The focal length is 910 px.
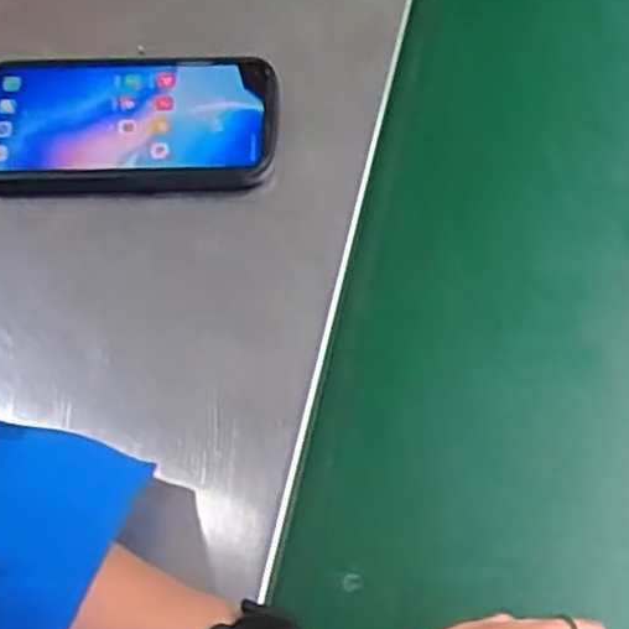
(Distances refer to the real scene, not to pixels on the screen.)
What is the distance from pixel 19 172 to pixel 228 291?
0.417 feet

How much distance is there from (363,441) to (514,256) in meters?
0.12

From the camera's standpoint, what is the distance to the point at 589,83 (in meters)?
0.53

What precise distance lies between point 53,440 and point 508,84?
0.32 metres

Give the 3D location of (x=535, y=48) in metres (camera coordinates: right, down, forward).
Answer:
(0.132, -0.158, 0.533)

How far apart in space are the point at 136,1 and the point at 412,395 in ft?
0.94

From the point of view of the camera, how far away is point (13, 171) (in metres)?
0.48

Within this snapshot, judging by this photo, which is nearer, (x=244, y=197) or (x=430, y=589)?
(x=430, y=589)

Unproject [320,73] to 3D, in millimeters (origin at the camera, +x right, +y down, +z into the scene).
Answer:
(3, -137, 515)

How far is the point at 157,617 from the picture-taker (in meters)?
0.34

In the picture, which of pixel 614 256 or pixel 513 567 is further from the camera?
pixel 614 256

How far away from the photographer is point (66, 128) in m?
0.49

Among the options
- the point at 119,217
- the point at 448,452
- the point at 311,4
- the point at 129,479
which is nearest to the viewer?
the point at 129,479

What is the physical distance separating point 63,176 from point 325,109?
14.4 centimetres

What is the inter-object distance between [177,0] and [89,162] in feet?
0.43

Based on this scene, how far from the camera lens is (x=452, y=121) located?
0.52m

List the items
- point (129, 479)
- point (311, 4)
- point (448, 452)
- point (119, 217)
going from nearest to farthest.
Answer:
point (129, 479), point (448, 452), point (119, 217), point (311, 4)

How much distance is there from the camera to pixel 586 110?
0.52 meters

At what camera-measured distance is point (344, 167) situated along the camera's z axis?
485 mm

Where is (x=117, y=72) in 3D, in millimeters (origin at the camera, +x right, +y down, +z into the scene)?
(-107, -132, 498)

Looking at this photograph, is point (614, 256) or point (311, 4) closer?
point (614, 256)

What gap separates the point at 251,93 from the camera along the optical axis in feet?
1.61

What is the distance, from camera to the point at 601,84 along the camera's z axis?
53.0cm
